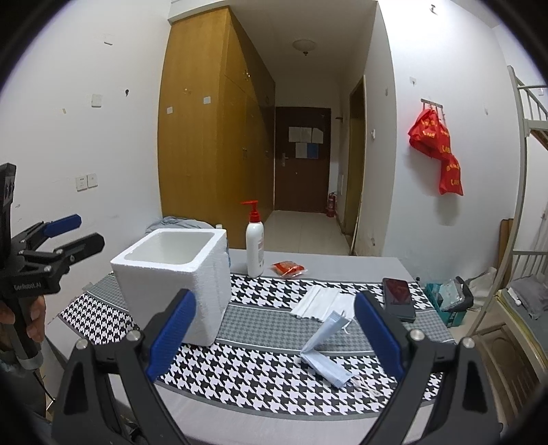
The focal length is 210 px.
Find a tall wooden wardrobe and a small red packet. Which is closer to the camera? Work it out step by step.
Tall wooden wardrobe: pixel (215, 113), depth ~ 133.8 cm
Small red packet: pixel (288, 269), depth ~ 54.6 cm
Depths: 54.6 < 133.8
Closer: small red packet
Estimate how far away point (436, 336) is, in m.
0.299
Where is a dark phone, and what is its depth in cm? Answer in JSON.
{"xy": [398, 302], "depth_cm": 41.0}
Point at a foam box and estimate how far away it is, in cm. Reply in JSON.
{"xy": [202, 266], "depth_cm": 29.0}
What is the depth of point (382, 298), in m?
0.448
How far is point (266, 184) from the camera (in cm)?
339.6
